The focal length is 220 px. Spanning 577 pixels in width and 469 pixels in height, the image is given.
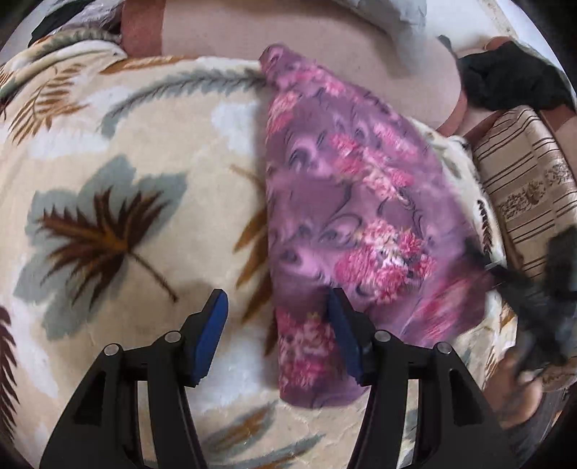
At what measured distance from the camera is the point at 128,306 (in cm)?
11.3

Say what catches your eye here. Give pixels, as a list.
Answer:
- grey-white cloth [407, 32]
- black cloth [511, 83]
- striped brown cushion [522, 188]
- pinkish-beige sheet [288, 36]

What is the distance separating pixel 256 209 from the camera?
16.5 cm

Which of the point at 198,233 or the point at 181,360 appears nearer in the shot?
the point at 181,360

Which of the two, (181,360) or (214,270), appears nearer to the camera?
(181,360)

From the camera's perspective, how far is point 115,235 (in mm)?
125

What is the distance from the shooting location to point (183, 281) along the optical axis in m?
0.134

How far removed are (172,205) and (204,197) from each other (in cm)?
2.5

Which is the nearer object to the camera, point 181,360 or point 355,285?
point 181,360

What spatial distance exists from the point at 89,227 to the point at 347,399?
0.702 ft

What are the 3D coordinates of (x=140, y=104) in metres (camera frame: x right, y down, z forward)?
(-0.139, -0.132, 0.158)

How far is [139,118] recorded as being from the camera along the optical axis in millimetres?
154

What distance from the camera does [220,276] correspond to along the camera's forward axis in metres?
0.143

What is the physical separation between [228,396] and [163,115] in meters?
0.235

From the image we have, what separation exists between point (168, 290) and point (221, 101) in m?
0.180

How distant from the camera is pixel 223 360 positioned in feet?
0.410

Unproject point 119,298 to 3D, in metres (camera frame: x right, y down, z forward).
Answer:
(-0.104, 0.039, 0.112)

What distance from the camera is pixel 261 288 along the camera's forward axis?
0.491 ft
